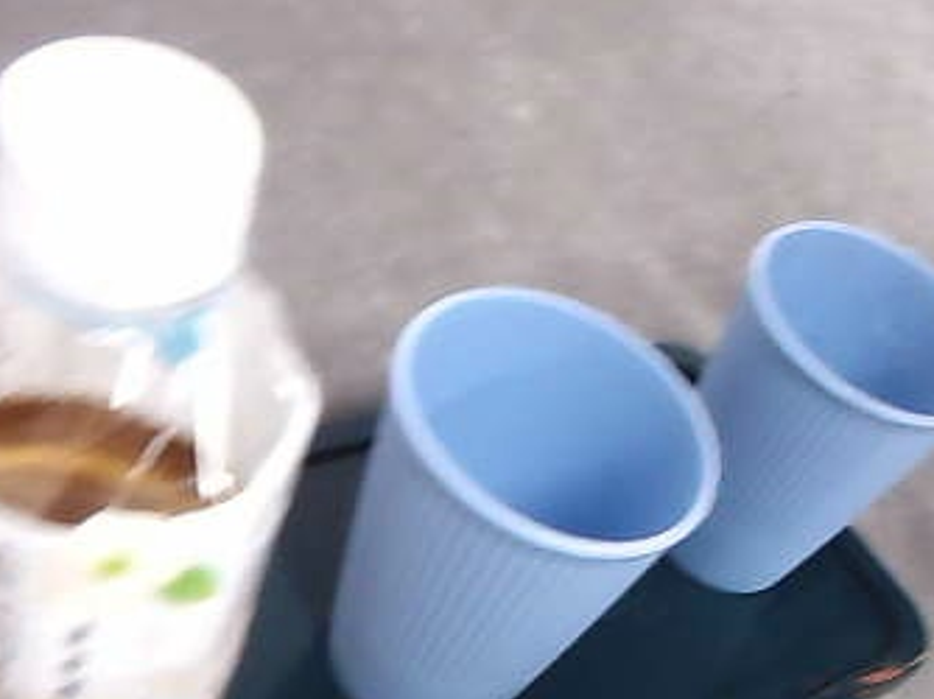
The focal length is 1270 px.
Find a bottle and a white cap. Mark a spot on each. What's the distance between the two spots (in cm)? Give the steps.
Bottle: pixel (82, 392), depth ~ 16.7 cm
White cap: pixel (124, 149), depth ~ 15.2 cm
Gap across the image ~ 3.0 cm
Depth gap = 16.7 - 15.2 = 1.5 cm
Straight-line distance = sqrt(gap across the image**2 + depth gap**2) = sqrt(3.0**2 + 1.5**2) = 3.4 cm
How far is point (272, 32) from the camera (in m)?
0.543
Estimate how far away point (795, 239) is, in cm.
39.3
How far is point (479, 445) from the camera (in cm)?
35.0
